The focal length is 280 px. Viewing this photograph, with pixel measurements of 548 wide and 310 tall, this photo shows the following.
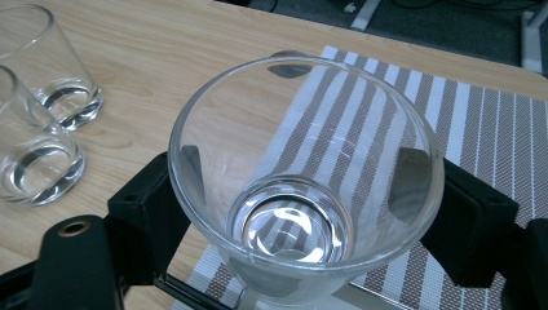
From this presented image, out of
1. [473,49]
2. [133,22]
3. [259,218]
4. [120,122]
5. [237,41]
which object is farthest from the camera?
[473,49]

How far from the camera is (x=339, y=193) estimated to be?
0.412ft

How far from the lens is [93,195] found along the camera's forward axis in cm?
22.3

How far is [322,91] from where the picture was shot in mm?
97

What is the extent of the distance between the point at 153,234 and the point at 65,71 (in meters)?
0.23

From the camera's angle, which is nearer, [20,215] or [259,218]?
[259,218]

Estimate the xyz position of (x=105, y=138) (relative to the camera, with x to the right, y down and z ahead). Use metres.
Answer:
(-0.153, -0.015, 0.254)

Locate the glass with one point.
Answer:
[304,168]

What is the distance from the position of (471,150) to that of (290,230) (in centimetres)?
19.0

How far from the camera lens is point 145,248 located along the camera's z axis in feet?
0.22

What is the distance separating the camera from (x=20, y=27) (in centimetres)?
23.6

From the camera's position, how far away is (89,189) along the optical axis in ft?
0.74

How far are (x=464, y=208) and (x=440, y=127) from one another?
0.21m

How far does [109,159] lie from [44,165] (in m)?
0.04

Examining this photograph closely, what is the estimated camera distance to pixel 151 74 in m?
0.30

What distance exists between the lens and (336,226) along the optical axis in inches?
4.94

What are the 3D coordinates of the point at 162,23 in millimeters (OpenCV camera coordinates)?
(-141, -166, 354)

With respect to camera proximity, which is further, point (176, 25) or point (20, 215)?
point (176, 25)
